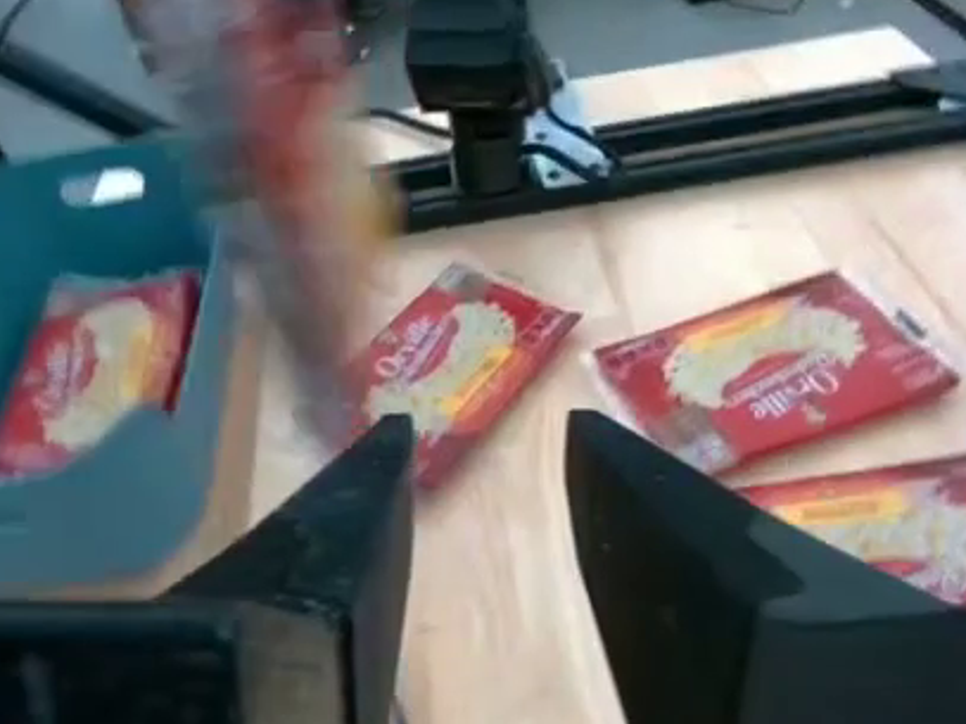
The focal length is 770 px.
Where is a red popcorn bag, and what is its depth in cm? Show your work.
Location: (801, 362)
Endpoints: (633, 418), (914, 324)
Size in the image = sqrt((914 - 633)^2 + (418 - 324)^2) = 296 px
Real size: about 17.2 cm
Depth = focal length * real size / size in the image = 770 * 17.2 / 296 = 44.7 cm
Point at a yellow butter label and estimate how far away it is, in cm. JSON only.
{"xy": [869, 506], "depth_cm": 35.9}
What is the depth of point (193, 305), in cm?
48.9
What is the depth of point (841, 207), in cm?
52.6
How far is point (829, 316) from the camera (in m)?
0.443
